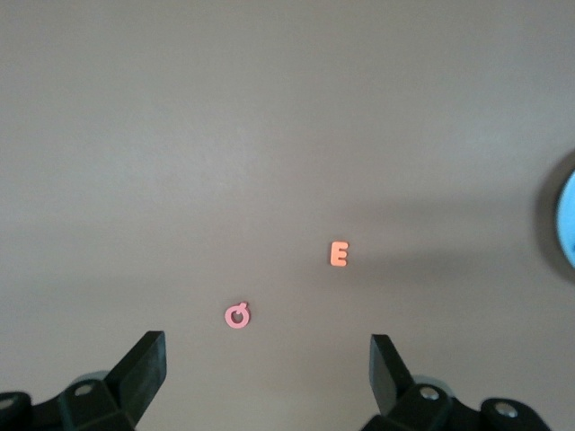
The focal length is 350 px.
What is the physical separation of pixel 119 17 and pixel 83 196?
239 mm

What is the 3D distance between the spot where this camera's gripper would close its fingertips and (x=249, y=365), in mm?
359

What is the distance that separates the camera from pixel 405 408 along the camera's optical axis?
0.322 ft

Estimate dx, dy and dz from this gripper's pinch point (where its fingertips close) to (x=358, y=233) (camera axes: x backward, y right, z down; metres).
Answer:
(-0.297, 0.101, -0.044)

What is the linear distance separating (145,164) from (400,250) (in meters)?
0.358

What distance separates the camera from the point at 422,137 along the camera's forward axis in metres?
0.443

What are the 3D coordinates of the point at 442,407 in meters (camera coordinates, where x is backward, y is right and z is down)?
(-0.098, 0.043, 0.054)

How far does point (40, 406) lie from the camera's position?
0.105 metres

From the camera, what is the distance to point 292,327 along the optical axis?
1.575 ft

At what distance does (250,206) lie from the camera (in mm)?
464

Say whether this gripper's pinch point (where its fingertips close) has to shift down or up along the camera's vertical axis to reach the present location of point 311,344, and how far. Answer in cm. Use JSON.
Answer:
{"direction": "down", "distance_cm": 11.1}

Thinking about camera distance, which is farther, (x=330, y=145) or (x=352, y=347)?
(x=352, y=347)

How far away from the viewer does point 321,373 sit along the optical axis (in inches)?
19.13

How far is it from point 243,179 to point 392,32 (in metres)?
0.262

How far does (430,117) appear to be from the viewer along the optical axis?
17.30 inches

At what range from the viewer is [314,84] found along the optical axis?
0.442 metres

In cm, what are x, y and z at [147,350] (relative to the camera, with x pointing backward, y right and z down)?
(-13.1, -5.4, 5.0)

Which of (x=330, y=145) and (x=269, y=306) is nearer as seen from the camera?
(x=330, y=145)

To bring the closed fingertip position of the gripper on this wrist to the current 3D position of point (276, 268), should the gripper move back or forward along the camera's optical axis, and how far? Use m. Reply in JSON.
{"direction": "forward", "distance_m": 0.308}

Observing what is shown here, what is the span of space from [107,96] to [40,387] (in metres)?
0.433

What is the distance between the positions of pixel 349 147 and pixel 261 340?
11.34 inches

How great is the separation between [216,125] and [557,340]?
1.767ft

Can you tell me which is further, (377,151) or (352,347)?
(352,347)

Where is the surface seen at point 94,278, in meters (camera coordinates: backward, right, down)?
(-0.487, -0.275, 0.084)

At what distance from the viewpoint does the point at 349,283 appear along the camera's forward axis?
18.47 inches
